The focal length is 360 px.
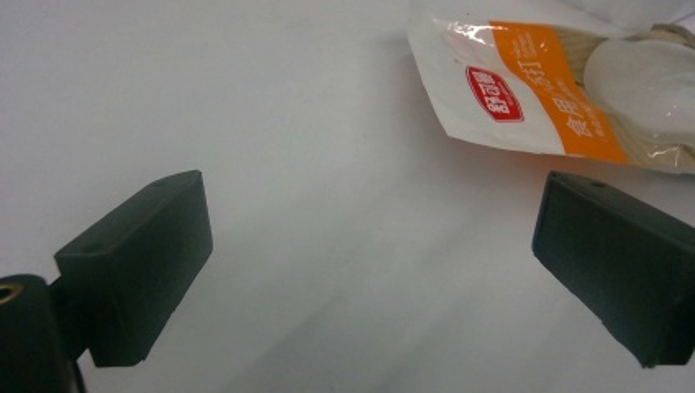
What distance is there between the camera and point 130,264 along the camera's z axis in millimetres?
65

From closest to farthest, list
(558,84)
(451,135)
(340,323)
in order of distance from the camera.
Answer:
(340,323) → (451,135) → (558,84)

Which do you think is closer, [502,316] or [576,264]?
[576,264]

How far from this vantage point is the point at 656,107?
182mm

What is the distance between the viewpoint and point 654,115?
0.593 feet

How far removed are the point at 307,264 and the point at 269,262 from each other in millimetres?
15

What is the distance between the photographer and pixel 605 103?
19.3 cm

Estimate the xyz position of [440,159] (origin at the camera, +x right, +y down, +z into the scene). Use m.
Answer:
(0.048, -0.019, 0.186)

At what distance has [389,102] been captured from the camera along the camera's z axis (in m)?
0.215

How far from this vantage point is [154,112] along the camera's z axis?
0.197m

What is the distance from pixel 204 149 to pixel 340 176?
71 millimetres

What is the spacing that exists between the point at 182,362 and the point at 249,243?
0.160 feet

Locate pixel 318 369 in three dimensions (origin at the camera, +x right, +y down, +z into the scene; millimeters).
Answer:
(-10, 57, 118)

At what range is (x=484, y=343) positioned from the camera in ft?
0.415

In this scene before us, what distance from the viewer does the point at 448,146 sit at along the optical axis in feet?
0.633

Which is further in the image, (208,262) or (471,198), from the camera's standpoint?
(471,198)

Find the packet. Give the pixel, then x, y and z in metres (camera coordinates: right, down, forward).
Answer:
(566, 87), at (0.125, -0.062, 0.201)

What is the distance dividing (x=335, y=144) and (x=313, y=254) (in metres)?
0.067
